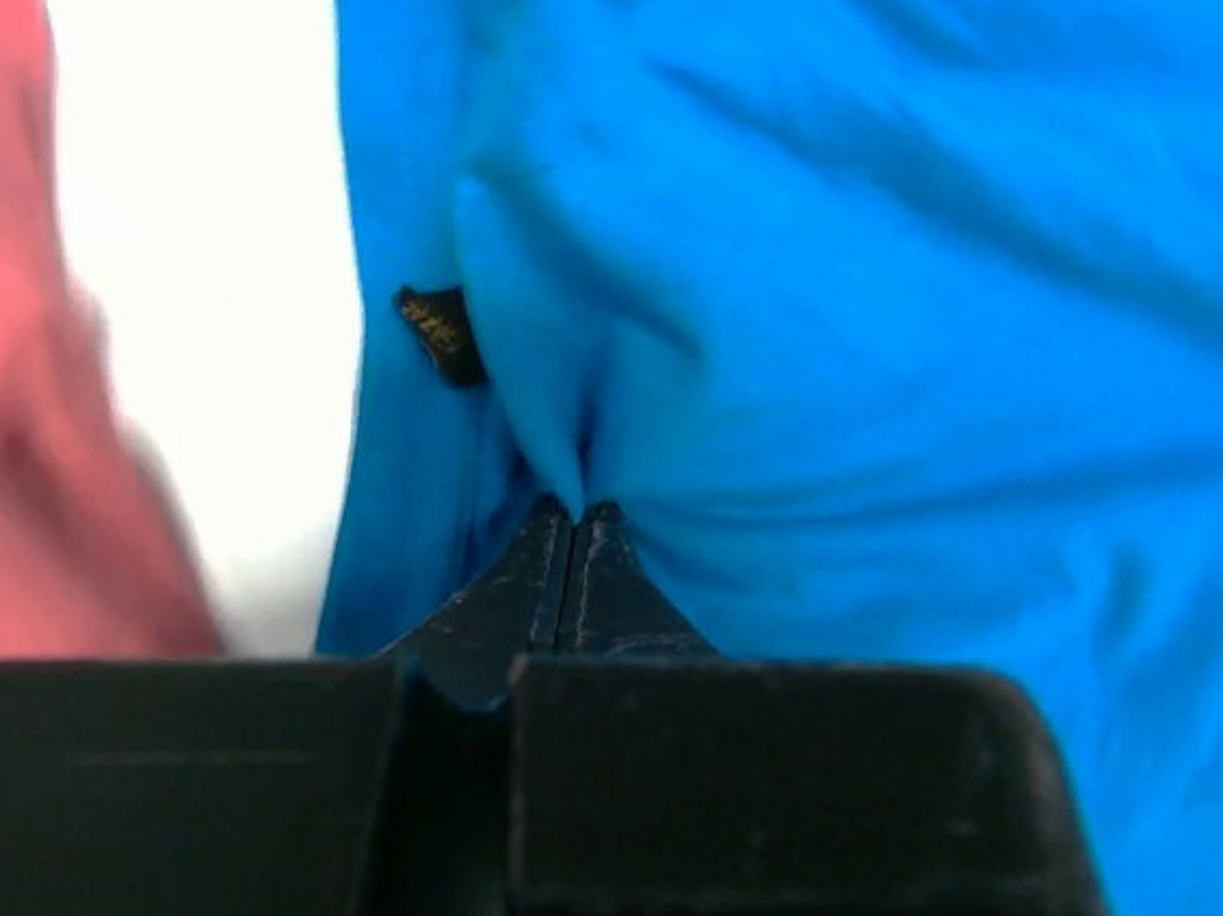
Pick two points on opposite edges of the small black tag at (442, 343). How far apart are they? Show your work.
Physical size ≈ 1.5 cm
Opposite edges: (427, 293), (455, 386)
Size in the image = √((455 - 427)² + (386 - 293)²) = 97 px
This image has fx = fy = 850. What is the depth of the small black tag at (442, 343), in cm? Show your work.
Depth = focal length · physical size / size in the image = 850 · 1.5 / 97 = 13.1 cm
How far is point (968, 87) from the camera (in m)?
0.152
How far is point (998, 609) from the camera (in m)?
0.153
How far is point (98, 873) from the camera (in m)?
0.030
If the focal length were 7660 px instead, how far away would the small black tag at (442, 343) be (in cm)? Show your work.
Depth = focal length · physical size / size in the image = 7660 · 1.5 / 97 = 118.5 cm
